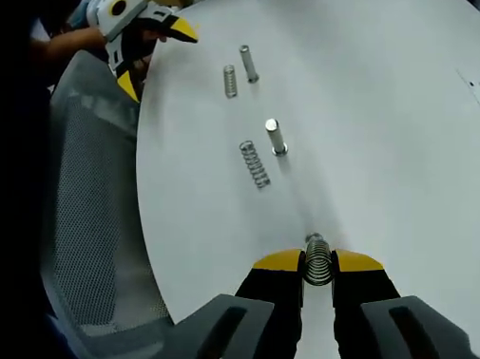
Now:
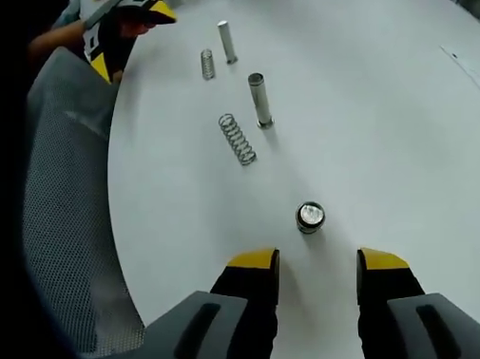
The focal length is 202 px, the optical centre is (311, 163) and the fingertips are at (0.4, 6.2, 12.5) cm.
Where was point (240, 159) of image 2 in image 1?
[256, 181]
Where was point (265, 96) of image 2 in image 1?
[280, 135]
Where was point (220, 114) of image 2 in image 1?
[241, 140]
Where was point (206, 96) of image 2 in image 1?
[228, 114]
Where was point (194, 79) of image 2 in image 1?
[217, 93]
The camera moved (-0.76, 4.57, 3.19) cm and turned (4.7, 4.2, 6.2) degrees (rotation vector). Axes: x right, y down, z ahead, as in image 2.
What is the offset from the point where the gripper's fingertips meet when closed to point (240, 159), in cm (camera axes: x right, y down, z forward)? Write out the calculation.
Same point in image 1: (256, 181)
Lens distortion: small
With the camera's turn undone = (256, 181) rotated by (-4.7, -4.2, -6.2) degrees = (242, 205)
Disparity in y = 205 - 159 = 46 px
Pixels from centre = 205 - 163 = 42 px
Depth = (focal length · move down - pixels from centre · move ahead) / disparity = (202 · 4.57 - 42 · 3.19) / 46 = (923.14 - 133.98) / 46 = 789.16 / 46 = 17.2 cm
Right of the camera ≈ -6.3 cm
Down from the camera ≈ -0.3 cm
From the fingertips = (right, down, depth) - fingertips = (-6.3, -0.3, 17.2) - (0.4, 6.2, 12.5) = (-6.7, -6.5, 4.7) cm
Between the fingers? no
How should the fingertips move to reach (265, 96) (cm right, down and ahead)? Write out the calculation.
Same point in image 1: (280, 135)
Lens distortion: small
With the camera's turn undone = (280, 135) rotated by (-4.7, -4.2, -6.2) degrees = (263, 156)
Disparity in y = 156 - 96 = 60 px
Pixels from centre = 156 - 163 = -7 px
Depth = (focal length · move down - pixels from centre · move ahead) / disparity = (202 · 4.57 - (-7) · 3.19) / 60 = (923.14 - (-22.33)) / 60 = 945.47 / 60 = 15.8 cm
Right of the camera ≈ -3.8 cm
Down from the camera ≈ -5.6 cm
From the fingertips = (right, down, depth) - fingertips = (-3.8, -5.6, 15.8) - (0.4, 6.2, 12.5) = (-4.2, -11.8, 3.3) cm
Between the fingers? no
